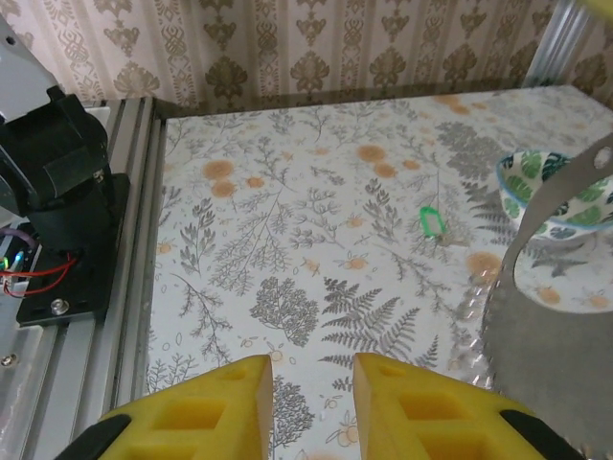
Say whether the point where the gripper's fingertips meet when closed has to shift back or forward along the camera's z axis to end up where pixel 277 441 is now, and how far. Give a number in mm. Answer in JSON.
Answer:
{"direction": "forward", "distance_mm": 164}

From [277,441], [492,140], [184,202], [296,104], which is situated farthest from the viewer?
[296,104]

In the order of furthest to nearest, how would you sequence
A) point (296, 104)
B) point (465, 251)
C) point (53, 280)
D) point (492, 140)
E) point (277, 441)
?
1. point (296, 104)
2. point (492, 140)
3. point (465, 251)
4. point (53, 280)
5. point (277, 441)

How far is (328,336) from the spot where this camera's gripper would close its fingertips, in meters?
0.228

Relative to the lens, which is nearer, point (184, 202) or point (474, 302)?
point (474, 302)

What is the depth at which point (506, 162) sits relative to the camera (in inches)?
16.03

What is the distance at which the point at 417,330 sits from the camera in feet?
1.046

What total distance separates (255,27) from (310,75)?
0.397 feet

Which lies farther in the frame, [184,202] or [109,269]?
[184,202]

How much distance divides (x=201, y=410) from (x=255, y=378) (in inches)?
0.46

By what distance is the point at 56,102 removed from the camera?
0.909ft

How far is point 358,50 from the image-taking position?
2.067 ft

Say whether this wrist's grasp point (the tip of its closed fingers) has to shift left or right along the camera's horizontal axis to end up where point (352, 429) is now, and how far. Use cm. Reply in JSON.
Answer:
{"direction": "right", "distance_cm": 3.0}

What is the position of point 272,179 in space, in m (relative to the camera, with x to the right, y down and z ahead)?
(-0.045, -0.061, 0.461)

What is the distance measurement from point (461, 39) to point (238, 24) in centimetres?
39.0

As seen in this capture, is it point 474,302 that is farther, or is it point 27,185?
point 474,302

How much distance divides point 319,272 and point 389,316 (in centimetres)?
7.7

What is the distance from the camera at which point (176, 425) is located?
0.069 metres

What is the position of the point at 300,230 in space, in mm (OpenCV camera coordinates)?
(-10, 1, 401)

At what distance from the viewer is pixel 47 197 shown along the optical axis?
284 mm

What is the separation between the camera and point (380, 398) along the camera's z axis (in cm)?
6.8

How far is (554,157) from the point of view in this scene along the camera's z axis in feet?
1.361

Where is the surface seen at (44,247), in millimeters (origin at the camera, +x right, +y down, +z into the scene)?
(-260, 18, 363)

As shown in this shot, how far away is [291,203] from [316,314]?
14.9 centimetres

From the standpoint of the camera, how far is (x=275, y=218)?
41.2cm

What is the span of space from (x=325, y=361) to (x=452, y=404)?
0.790 feet

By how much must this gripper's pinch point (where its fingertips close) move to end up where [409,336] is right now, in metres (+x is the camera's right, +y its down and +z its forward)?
(0.083, 0.055, 0.221)
